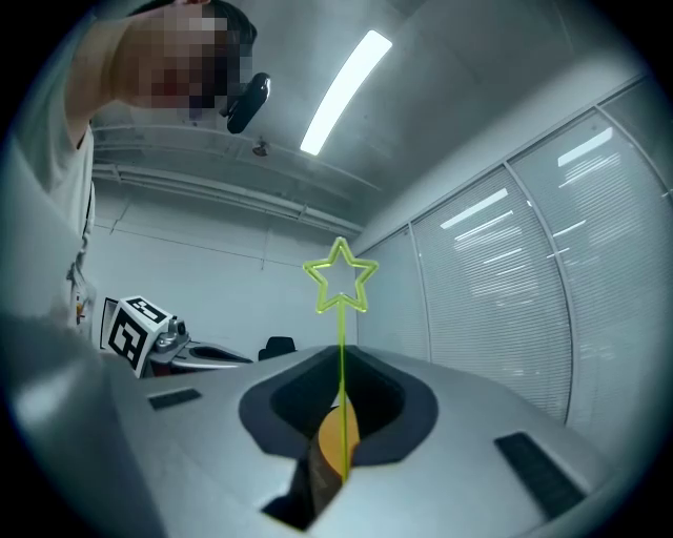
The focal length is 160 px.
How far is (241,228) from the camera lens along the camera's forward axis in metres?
2.021

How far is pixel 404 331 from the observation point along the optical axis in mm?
1441

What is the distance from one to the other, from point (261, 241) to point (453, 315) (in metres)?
2.368

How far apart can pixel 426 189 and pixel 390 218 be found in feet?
1.782

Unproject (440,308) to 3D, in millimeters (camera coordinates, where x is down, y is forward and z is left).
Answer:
(344, 1172, -844)

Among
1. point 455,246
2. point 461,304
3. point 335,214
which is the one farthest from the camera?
point 335,214

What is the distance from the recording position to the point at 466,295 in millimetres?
993

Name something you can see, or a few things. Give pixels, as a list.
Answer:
- thin star stick (342, 337)

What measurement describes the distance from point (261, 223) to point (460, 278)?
248.8cm

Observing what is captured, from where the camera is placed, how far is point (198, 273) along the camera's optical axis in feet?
5.238

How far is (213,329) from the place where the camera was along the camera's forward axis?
150.0 centimetres

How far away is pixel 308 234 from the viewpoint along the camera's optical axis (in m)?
2.464

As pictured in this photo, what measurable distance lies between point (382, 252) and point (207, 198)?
234.3 centimetres

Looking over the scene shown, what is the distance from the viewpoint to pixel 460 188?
3.535ft

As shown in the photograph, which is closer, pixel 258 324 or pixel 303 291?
pixel 258 324

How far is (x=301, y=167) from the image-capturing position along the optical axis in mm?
2088

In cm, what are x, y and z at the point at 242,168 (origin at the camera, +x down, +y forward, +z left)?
(-154.6, 202.7, 150.7)

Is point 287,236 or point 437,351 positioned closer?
point 437,351
